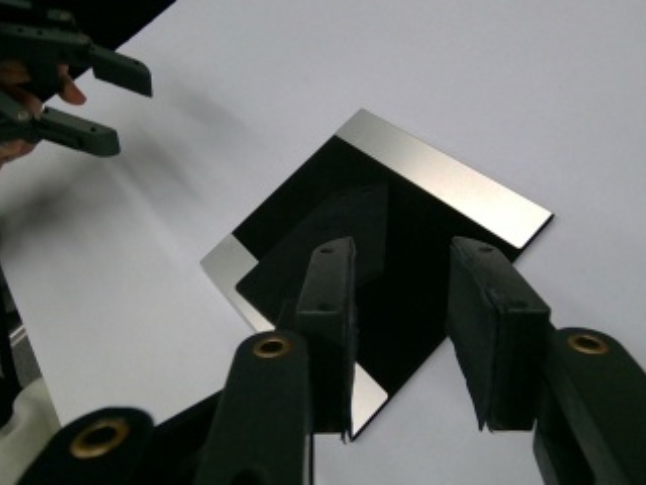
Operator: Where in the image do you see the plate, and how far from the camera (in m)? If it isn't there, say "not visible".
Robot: 443,190, 0.26 m
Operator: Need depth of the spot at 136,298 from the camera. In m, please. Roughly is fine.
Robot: Approximately 0.31 m
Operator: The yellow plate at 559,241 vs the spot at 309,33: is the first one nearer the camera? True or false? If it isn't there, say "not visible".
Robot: not visible
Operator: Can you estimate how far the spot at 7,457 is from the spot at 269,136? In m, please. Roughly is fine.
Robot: Approximately 0.27 m
